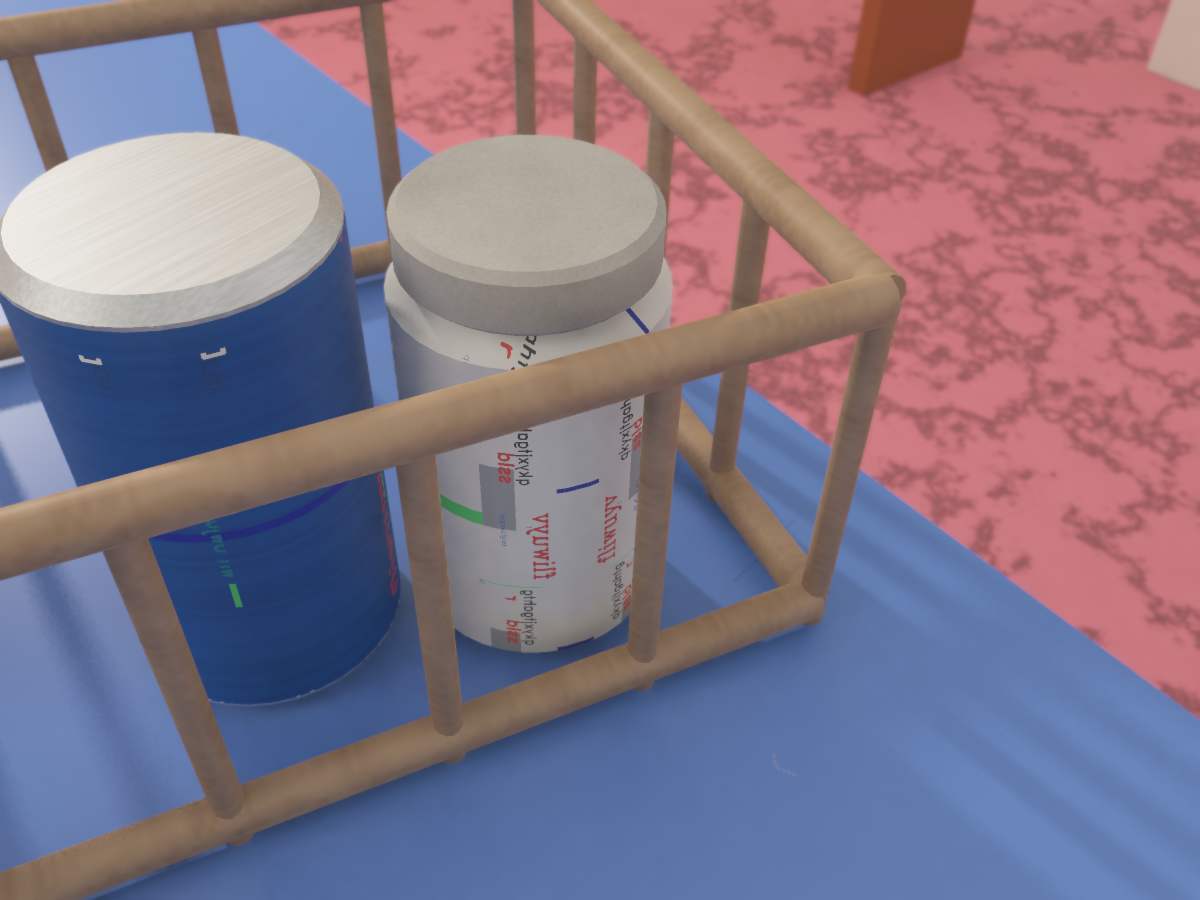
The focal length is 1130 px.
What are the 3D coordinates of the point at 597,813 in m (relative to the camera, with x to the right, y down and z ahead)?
(-0.001, 0.083, 0.258)

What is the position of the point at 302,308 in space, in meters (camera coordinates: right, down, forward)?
(-0.055, -0.026, 0.210)

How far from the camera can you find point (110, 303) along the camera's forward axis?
0.636ft

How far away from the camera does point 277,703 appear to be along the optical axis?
27.3 cm

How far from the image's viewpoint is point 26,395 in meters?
0.359

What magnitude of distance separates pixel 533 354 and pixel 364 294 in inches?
7.82

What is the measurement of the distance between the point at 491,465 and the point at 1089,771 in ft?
0.527

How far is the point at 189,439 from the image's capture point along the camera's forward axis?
0.697 feet

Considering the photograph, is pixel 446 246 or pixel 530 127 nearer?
pixel 446 246

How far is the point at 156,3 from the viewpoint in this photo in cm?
31.8

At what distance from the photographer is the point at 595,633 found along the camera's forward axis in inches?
11.23

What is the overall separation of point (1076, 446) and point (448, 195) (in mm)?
1450

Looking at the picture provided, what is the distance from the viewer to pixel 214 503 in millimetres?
183

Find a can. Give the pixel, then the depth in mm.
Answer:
(205,353), 201 mm

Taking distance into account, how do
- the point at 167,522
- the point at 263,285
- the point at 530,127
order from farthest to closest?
the point at 530,127
the point at 263,285
the point at 167,522

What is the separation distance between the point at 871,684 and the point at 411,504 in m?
0.139

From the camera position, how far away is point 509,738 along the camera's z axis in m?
0.272

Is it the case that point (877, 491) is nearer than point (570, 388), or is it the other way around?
point (570, 388)
